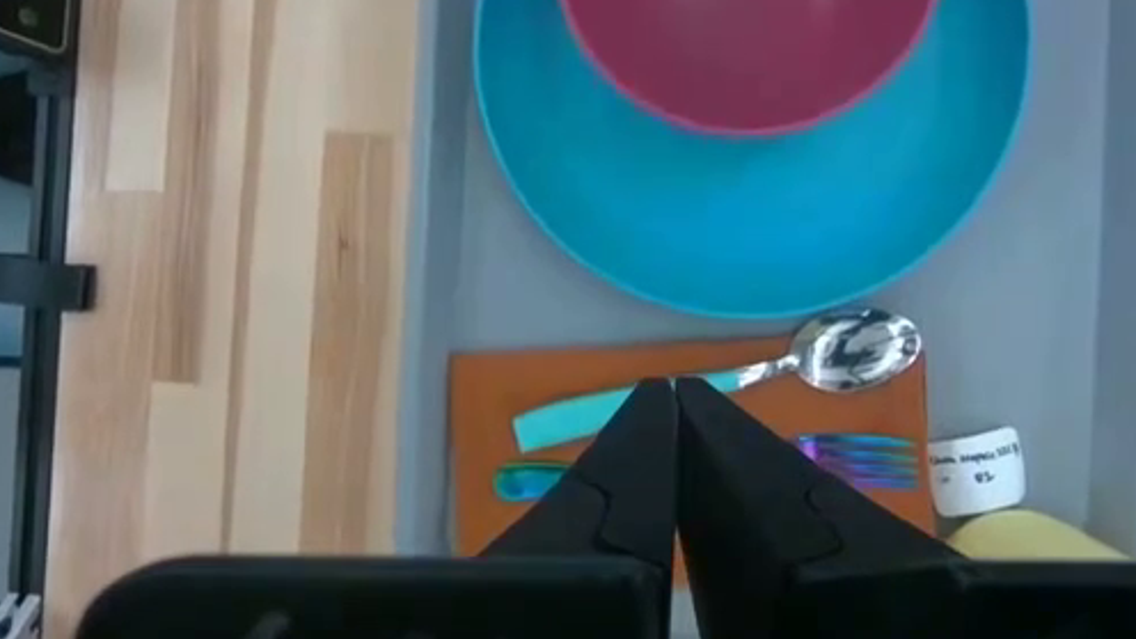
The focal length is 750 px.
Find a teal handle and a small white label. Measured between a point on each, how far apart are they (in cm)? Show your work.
Teal handle: at (569, 420), depth ≈ 36.4 cm
Small white label: at (976, 463), depth ≈ 35.5 cm
Gap in the image plane ≈ 19.6 cm
Depth gap = 36.4 − 35.5 = 0.9 cm
Straight-line distance = √(gap in the image plane² + depth gap²) = √(19.6² + 0.9²) = 19.6 cm
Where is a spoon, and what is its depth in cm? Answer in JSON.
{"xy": [855, 344], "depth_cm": 34.7}
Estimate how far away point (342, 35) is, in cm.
38.6
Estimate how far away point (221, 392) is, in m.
0.390
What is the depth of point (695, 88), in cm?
35.0
